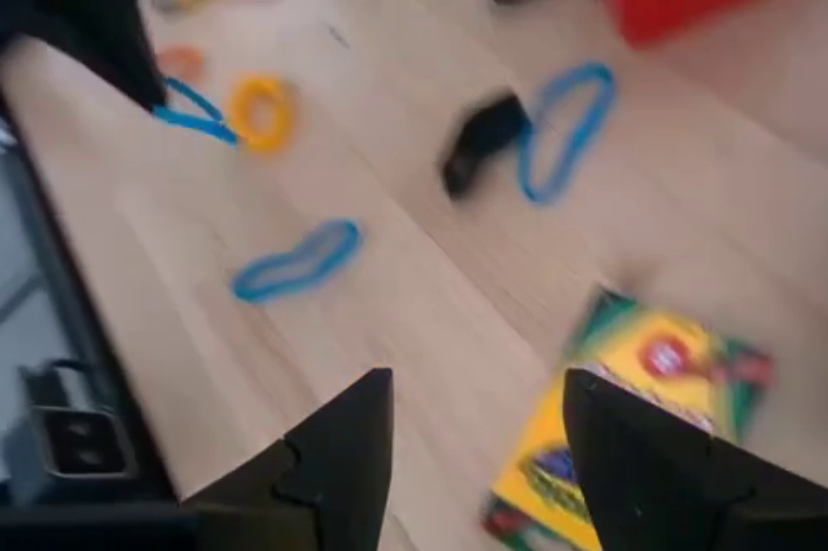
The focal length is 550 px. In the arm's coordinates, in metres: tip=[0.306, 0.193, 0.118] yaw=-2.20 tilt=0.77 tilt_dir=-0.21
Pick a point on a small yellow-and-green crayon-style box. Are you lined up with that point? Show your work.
Small yellow-and-green crayon-style box: pixel (692, 370)
Where the gripper would land if lowered straight down: (579, 439)
Offset right in the picture ≈ 0.046 m
Offset up in the picture ≈ 0.024 m
Picture right, in the arm's axes = (cos(yaw), sin(yaw)) = (cos(-2.20), sin(-2.20)) = (-0.589, -0.808)
Picture up, in the arm's axes = (-sin(yaw), cos(yaw)) = (0.808, -0.589)
Move = offset right × picture right + offset up × picture up = 0.046 × (-0.589, -0.808) + 0.024 × (0.808, -0.589) = (-0.008, -0.051) m
Goal = tip + move = (0.306, 0.193) + (-0.008, -0.051) = (0.298, 0.142) m
Length of the move = √((-0.008)² + (-0.051)²) = 0.052 m
Lined up (within 0.02 m)? 0.052 ≥ 0.02, so no
